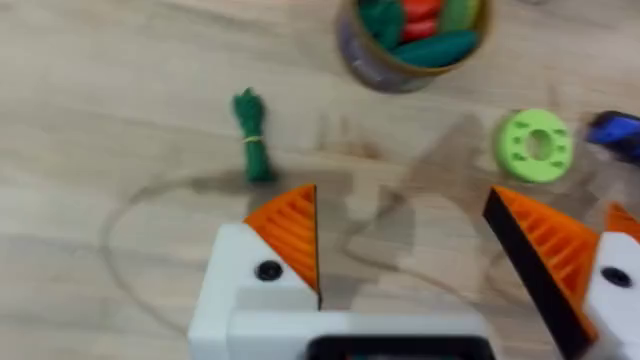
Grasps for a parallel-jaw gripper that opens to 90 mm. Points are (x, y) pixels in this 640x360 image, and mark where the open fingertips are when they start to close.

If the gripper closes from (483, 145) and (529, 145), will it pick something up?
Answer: Yes

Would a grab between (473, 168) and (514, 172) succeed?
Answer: No

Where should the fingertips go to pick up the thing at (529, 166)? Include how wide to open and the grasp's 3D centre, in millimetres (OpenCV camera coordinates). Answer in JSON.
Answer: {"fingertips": [[528, 149], [538, 190]], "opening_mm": 51, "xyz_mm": [263, -16, 442]}

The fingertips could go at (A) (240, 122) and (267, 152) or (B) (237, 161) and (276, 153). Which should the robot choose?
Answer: B

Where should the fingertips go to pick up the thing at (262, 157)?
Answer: [[234, 141], [273, 133]]

